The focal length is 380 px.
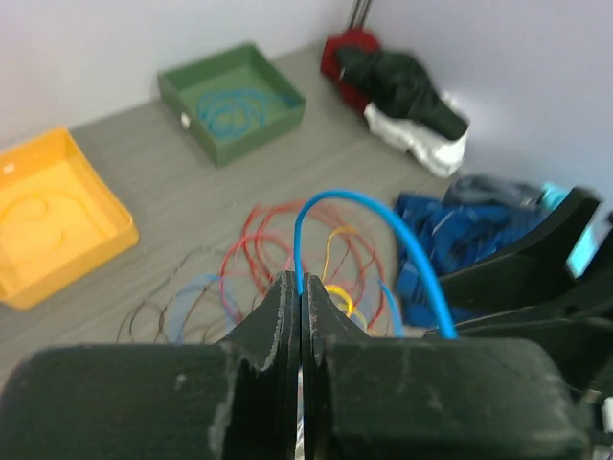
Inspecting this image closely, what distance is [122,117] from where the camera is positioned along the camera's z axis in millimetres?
655

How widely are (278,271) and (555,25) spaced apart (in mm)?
554

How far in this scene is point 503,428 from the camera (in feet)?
0.097

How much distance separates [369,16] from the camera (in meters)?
0.814

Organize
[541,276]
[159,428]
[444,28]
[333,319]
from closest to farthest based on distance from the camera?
[159,428]
[333,319]
[541,276]
[444,28]

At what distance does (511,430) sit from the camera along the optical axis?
30mm

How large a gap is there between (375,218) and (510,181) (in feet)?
0.723

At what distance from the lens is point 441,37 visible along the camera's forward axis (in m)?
0.705

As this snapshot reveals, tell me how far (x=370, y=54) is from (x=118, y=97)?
0.445 meters

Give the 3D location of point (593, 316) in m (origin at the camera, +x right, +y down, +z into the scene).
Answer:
(0.133, 0.039, 0.173)

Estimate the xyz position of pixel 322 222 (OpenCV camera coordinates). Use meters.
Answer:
(0.025, -0.015, 0.637)

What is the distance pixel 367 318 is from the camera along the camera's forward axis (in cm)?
57.7

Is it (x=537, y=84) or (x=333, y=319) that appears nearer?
(x=333, y=319)

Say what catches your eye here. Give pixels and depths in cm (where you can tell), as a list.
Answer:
- blue cable (343,195)
- yellow bin (57,216): 55.4 cm

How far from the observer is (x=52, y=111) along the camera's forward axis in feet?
1.911

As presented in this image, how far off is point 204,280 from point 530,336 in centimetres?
45.2

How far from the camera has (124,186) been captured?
59.8 cm

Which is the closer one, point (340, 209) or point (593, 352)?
point (593, 352)
